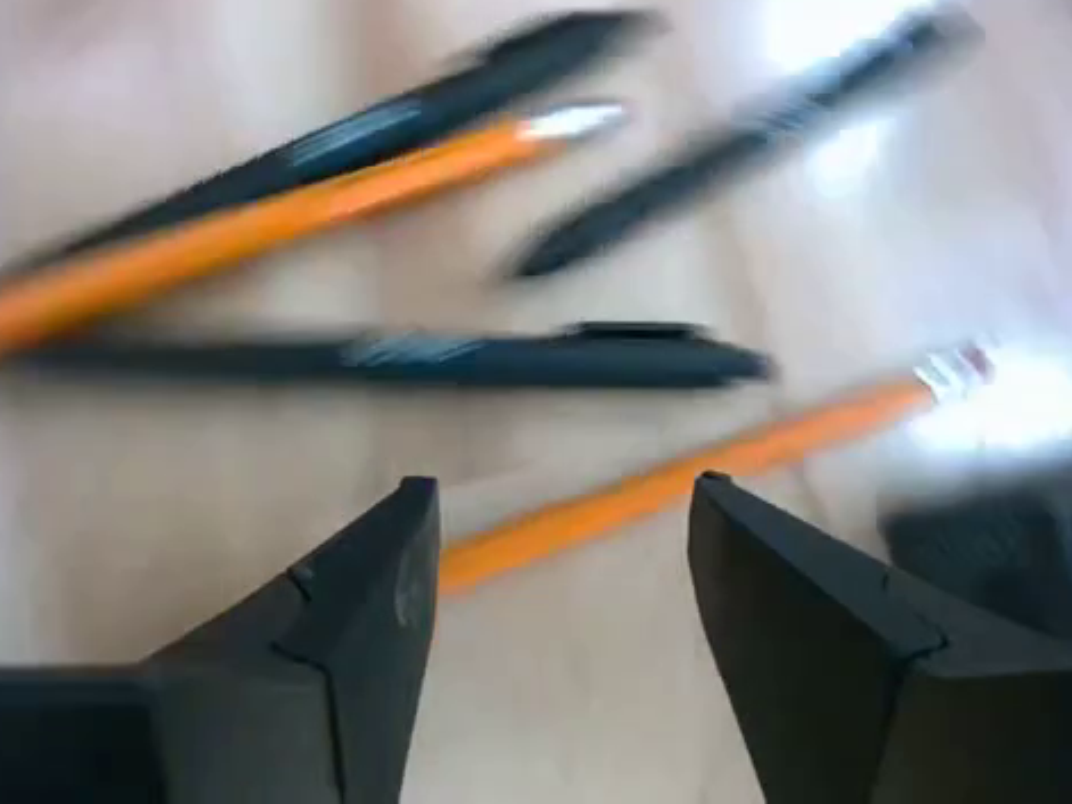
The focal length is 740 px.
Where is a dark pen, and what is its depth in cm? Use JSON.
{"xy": [606, 356], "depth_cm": 14.5}
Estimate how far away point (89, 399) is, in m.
0.12
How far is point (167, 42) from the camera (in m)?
0.14
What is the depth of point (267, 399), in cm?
13.0
